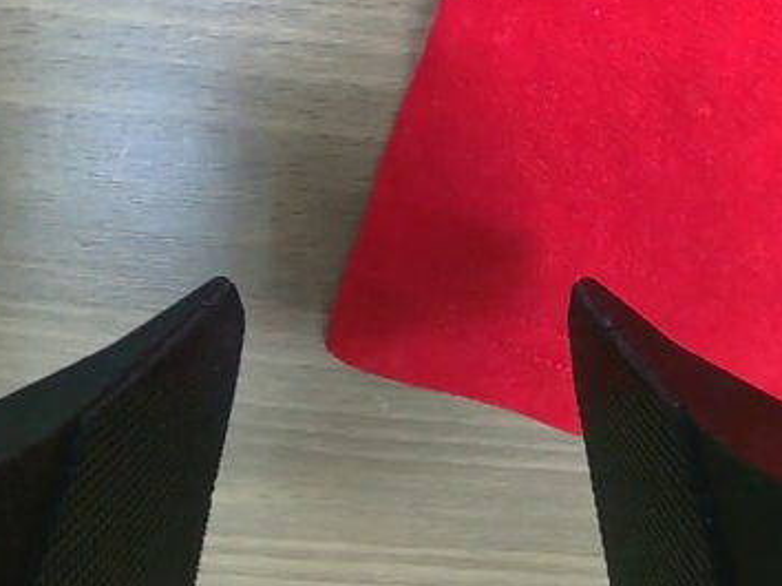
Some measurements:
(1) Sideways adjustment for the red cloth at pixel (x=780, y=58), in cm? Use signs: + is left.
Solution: -6.9
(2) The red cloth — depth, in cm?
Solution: 15.6
